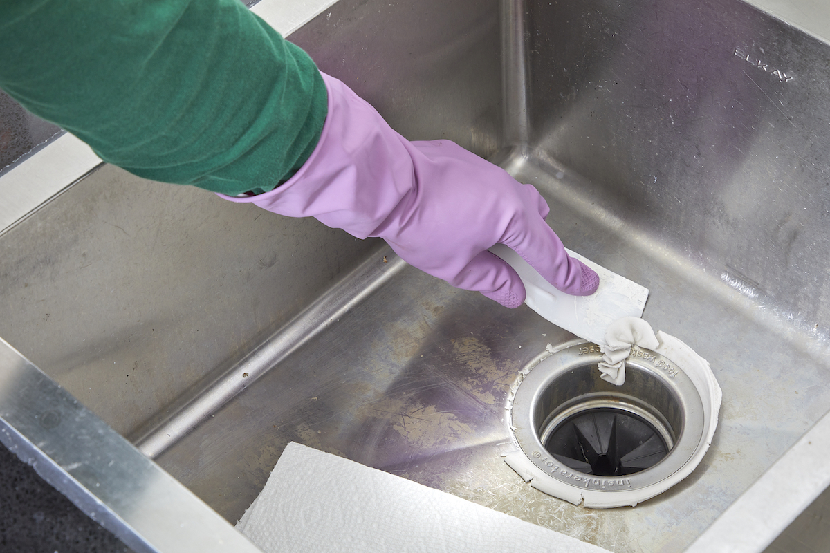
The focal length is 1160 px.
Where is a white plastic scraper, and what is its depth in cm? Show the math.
Location: (579, 307)
Edges: (490, 250), (640, 315)
Size in the image = √((640 − 490)² + (315 − 250)²) = 163 px
True size ≈ 9.9 cm
Distance = focal length × true size ÷ size in the image = 1160 × 9.9 ÷ 163 = 70.5 cm
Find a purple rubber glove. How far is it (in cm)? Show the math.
Location: (425, 203)
Edges: (312, 153), (597, 283)
Size in the image = √((597 − 312)² + (283 − 153)²) = 313 px
True size ≈ 16.9 cm
Distance = focal length × true size ÷ size in the image = 1160 × 16.9 ÷ 313 = 62.6 cm
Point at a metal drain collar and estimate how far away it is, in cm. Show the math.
Location: (613, 422)
Edges: (516, 442), (718, 402)
Size in the image = √((718 − 516)² + (442 − 402)²) = 206 px
True size ≈ 12.4 cm
Distance = focal length × true size ÷ size in the image = 1160 × 12.4 ÷ 206 = 69.8 cm
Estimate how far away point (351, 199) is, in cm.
58.3
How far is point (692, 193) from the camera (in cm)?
70.4
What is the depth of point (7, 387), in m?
0.479
